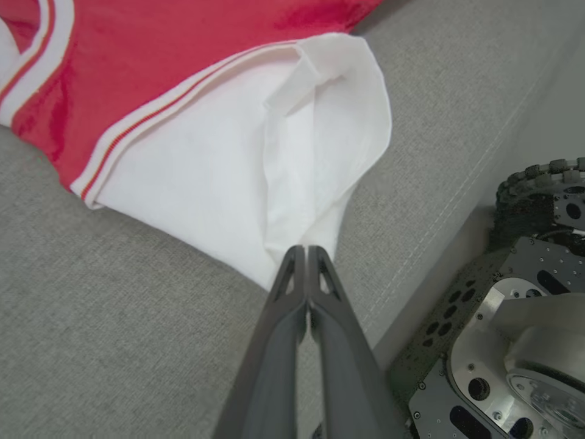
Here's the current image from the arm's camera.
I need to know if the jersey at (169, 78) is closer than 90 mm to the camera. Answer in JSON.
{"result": false}

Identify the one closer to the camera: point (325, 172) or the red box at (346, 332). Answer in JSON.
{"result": null}

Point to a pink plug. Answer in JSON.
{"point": null}

